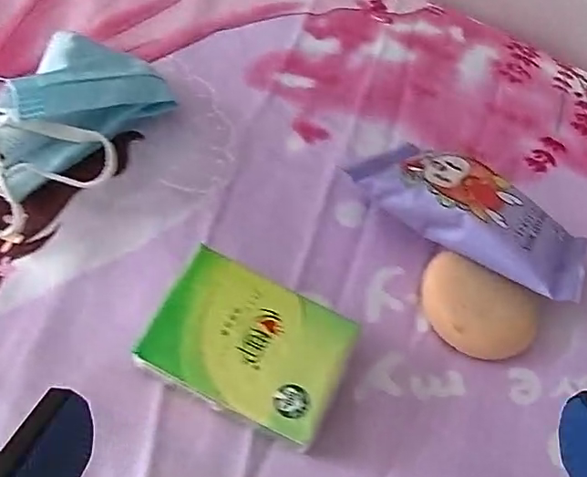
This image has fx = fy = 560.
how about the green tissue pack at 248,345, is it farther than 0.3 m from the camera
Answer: no
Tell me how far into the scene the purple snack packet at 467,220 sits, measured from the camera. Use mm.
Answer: approx. 207 mm
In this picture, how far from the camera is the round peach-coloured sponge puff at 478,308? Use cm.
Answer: approx. 20.9 cm
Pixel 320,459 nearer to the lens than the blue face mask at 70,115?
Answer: yes
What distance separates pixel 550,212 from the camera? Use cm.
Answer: approx. 25.7 cm
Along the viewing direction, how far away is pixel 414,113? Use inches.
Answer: approx. 11.1 in
